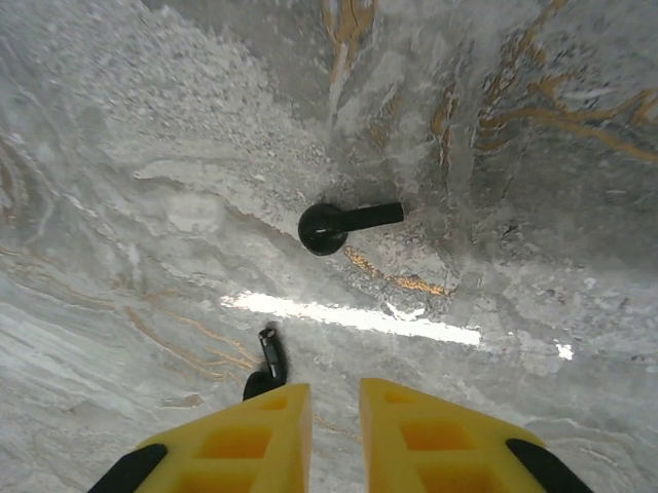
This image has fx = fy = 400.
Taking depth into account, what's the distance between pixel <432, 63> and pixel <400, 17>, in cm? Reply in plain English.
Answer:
Looks like 1.4 cm.
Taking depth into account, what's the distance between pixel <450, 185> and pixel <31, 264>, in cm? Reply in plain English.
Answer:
Looks like 18.6 cm.
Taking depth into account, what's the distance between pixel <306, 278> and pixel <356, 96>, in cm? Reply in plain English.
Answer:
Looks like 6.2 cm.
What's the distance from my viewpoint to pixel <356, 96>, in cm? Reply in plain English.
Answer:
I'd say 11.5 cm.
